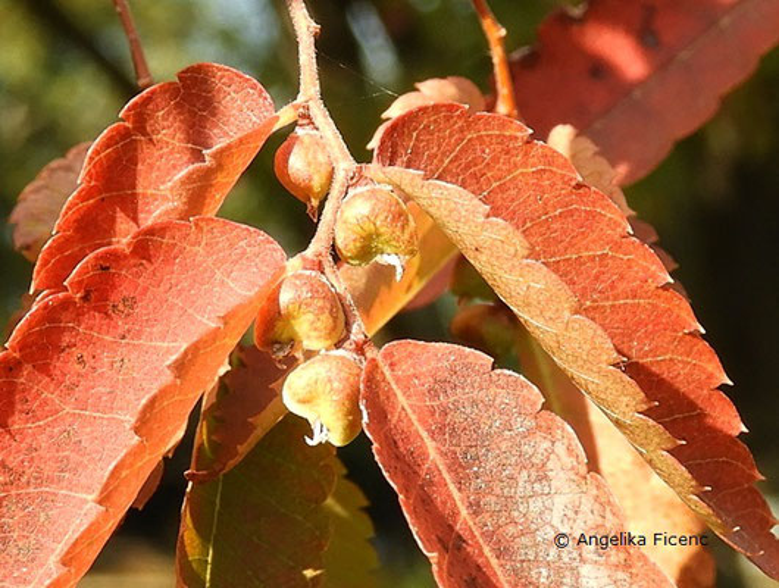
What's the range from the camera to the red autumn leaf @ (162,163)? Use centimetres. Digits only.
10.5
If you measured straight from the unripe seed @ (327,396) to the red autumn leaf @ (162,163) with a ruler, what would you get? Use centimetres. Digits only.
2.2
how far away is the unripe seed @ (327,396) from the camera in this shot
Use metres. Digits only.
0.091
